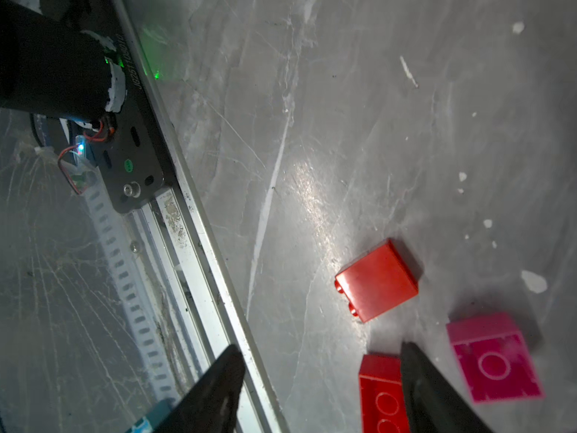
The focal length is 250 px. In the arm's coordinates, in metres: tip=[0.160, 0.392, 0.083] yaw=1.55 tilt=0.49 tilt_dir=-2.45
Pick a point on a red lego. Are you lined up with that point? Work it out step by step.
Red lego: at (377, 284)
Where the gripper would land: (352, 298)
Gap right in the image ≈ 0.015 m
Gap up in the image ≈ 0.010 m
Image right, in the arm's axes = (cos(yaw), sin(yaw)) = (cos(1.55), sin(1.55)) = (0.021, 1.000)
Image up, in the arm's axes = (-sin(yaw), cos(yaw)) = (-1.000, 0.021)
Move = gap right · image right + gap up · image up = 0.015 · (0.021, 1.000) + 0.010 · (-1.000, 0.021) = (-0.010, 0.015) m
New position = tip + move = (0.160, 0.392) + (-0.010, 0.015) = (0.150, 0.407) m
Length of the move = √((-0.010)² + 0.015²) = 0.018 m
Lined up (within 0.02 m)? 0.018 < 0.02, so yes
